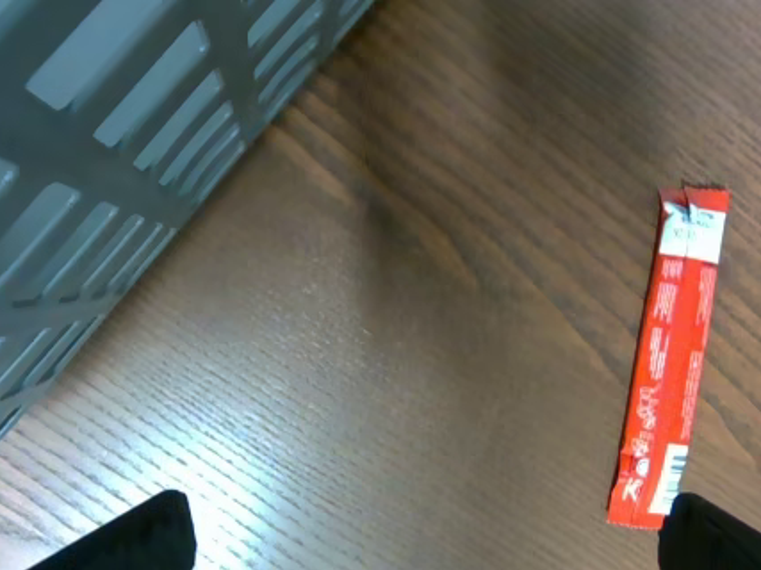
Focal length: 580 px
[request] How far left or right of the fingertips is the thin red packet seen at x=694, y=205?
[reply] 12 cm to the right
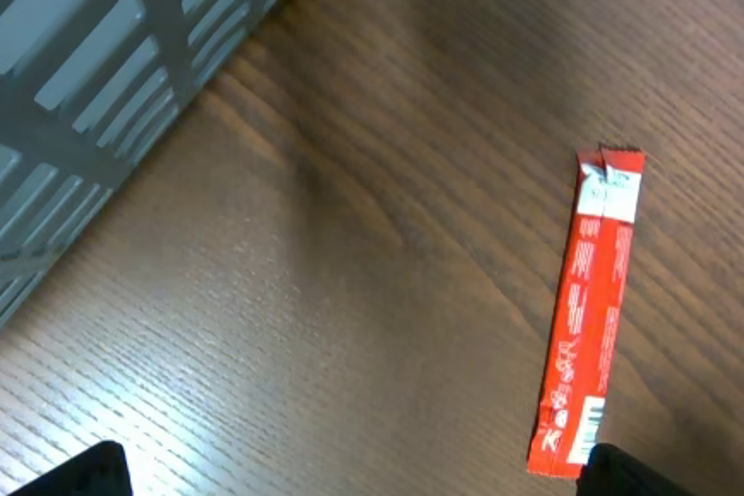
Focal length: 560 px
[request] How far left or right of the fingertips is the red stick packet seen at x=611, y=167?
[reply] 12 cm to the right
